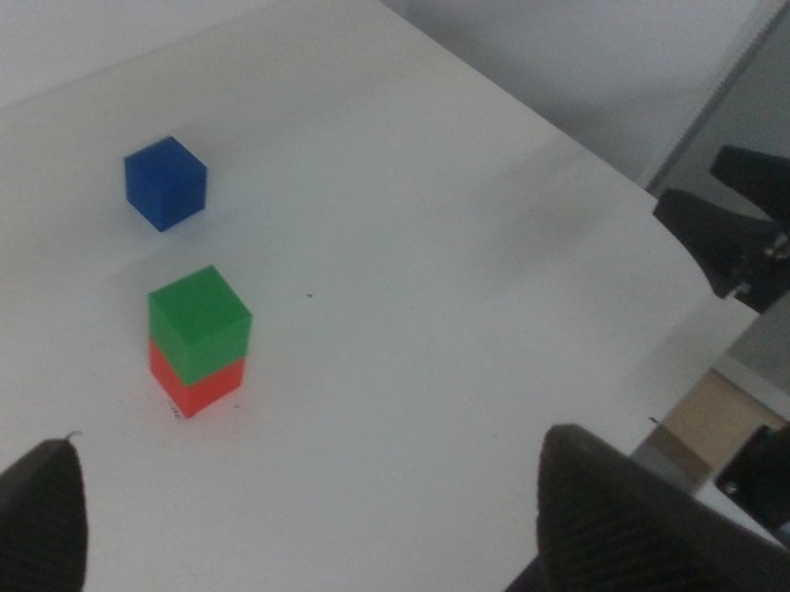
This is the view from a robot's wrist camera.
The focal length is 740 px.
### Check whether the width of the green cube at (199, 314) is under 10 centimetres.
Yes.

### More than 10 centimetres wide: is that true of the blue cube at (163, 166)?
No.

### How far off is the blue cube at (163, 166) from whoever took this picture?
I'd estimate 61.7 centimetres.

